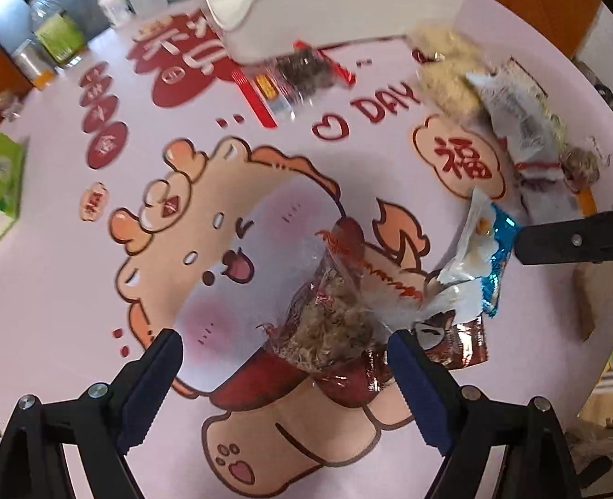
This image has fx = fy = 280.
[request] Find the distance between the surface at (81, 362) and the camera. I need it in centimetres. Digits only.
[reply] 15.6
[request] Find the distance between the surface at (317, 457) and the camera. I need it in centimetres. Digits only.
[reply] 14.1
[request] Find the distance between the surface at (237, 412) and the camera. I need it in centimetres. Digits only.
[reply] 15.0
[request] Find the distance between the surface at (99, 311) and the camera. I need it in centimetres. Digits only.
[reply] 16.9
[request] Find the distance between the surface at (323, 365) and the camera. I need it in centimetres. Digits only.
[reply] 14.1
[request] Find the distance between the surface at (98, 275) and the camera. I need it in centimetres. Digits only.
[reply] 17.8
